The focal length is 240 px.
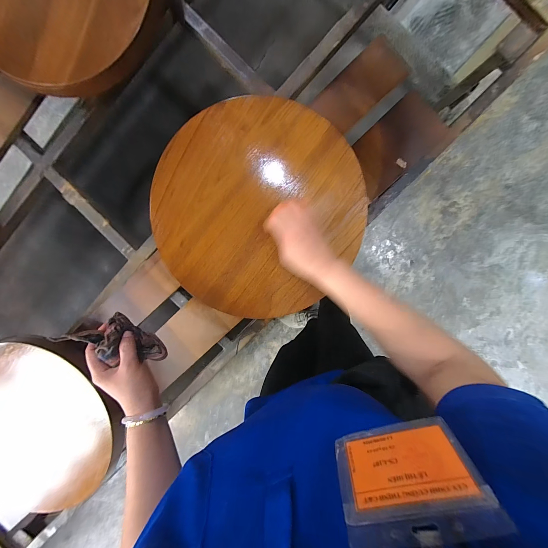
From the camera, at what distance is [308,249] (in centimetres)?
41.3

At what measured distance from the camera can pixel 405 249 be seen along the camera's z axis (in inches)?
48.96

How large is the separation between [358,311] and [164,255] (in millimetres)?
382

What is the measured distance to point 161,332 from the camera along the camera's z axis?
60.8cm

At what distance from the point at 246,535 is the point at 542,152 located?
5.762 ft

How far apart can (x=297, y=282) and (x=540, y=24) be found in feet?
2.349

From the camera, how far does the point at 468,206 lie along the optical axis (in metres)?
1.169

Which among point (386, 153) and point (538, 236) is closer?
point (386, 153)

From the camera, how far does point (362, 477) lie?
0.655 feet

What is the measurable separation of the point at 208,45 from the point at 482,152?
4.212ft

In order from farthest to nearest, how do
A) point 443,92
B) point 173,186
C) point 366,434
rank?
point 443,92
point 173,186
point 366,434

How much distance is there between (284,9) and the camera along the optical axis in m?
0.795

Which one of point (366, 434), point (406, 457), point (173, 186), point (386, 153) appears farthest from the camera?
point (386, 153)

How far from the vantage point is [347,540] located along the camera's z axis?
167 millimetres

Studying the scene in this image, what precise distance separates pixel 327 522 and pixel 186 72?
1.115m

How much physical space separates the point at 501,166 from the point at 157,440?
167.3 centimetres

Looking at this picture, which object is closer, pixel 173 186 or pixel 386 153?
pixel 173 186

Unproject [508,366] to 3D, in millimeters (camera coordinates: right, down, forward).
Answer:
(1186, 467, 1233)

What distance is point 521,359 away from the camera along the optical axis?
4.062 ft

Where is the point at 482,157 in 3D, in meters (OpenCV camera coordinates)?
(0.986, -0.552, 1.154)

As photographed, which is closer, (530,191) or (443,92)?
(443,92)

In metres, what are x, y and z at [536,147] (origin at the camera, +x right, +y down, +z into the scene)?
(1.217, -0.585, 1.131)

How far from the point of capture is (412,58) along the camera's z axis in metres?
0.773
